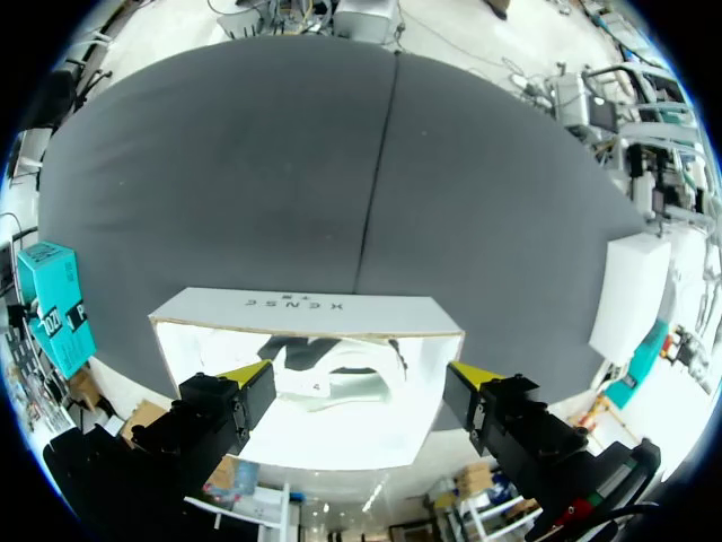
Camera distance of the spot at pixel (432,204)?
29.5 centimetres
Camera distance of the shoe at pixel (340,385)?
28.5 centimetres
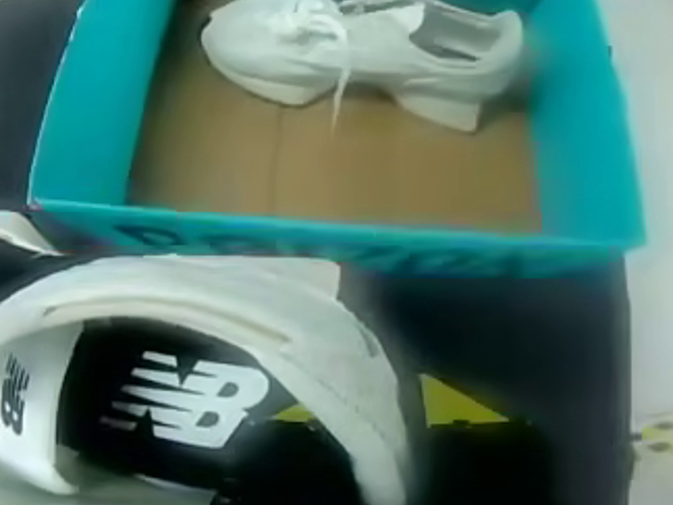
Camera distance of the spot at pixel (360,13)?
31.5 centimetres
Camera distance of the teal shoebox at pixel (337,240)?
25.2 centimetres
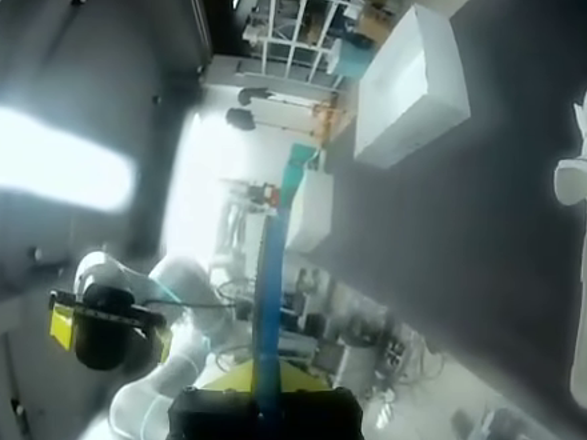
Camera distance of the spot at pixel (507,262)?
30.1 centimetres
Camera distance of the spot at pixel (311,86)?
485.5 centimetres
